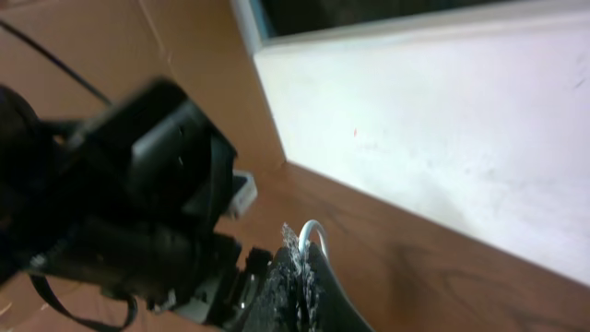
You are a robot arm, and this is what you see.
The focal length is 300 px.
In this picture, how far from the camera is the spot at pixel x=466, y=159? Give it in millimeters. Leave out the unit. 474
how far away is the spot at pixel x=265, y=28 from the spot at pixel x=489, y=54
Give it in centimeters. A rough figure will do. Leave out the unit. 62
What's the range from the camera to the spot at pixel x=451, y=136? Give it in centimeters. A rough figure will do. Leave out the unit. 48
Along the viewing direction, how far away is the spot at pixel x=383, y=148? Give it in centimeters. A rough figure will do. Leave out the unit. 61
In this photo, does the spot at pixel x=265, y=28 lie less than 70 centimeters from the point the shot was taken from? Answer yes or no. no
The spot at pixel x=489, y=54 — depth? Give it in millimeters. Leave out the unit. 379
